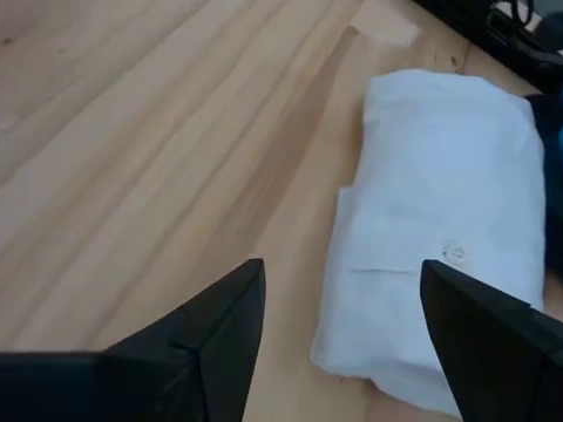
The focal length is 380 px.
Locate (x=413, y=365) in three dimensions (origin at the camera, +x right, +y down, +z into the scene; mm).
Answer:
(64, 75, 178)

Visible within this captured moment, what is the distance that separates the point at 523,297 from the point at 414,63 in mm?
298

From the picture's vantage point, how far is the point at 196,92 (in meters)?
0.304

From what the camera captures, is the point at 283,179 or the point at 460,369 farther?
the point at 283,179

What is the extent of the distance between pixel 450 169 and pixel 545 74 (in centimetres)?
35.3

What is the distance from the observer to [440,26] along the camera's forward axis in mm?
458

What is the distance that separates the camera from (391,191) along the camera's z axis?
0.757 ft

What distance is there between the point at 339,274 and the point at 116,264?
13.2cm

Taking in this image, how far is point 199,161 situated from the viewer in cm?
27.9

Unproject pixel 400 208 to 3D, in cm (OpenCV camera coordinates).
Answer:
(7.1, -0.2, 22.1)

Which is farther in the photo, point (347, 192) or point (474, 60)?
point (474, 60)

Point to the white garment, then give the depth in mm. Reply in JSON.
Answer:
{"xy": [443, 211], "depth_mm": 216}

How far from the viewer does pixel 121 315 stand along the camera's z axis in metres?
0.223

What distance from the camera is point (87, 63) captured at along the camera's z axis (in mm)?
285

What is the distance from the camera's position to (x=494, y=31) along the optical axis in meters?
0.452

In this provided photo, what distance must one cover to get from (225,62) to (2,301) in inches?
9.04

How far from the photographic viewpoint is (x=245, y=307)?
0.274 feet

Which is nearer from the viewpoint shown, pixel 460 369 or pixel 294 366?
pixel 460 369
